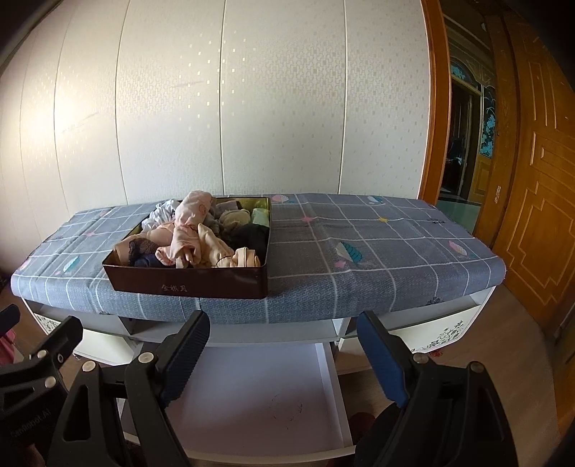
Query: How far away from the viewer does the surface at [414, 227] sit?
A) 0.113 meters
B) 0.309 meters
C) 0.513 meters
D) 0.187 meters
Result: C
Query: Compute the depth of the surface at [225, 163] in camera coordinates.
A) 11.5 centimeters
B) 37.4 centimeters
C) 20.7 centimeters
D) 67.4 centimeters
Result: D
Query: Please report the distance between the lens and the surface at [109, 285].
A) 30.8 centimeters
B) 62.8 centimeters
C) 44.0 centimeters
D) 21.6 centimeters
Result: A
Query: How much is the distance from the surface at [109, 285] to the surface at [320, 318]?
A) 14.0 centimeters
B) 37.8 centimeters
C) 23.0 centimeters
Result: B
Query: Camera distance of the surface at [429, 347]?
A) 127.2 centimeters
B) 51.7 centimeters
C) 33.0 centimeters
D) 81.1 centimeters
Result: B
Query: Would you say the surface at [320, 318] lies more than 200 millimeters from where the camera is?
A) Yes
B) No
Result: A
